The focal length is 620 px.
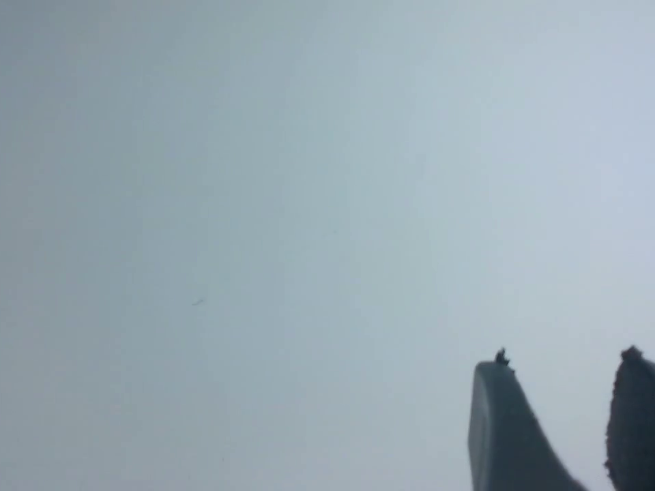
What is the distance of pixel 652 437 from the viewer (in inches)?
4.23

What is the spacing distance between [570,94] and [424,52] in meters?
0.120

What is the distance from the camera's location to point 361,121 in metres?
0.492

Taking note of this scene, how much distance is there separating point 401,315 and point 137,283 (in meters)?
0.207

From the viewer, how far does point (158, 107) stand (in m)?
0.482

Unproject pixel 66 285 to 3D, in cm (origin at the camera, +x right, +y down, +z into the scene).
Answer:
(-20.1, 3.1, 47.1)

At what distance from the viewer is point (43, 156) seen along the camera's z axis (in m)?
0.474

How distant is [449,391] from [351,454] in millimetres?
90

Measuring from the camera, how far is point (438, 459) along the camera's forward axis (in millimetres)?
481

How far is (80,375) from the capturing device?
18.41 inches

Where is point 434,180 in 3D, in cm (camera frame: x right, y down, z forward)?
(8.4, -5.1, 49.2)

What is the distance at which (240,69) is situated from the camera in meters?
0.488

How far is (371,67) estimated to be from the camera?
494mm

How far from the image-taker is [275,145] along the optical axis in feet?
1.598

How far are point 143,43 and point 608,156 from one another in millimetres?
376

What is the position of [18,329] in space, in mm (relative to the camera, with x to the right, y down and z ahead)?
(-237, 65, 467)

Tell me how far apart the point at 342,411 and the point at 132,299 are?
0.185 meters

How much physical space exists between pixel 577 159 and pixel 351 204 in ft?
0.598
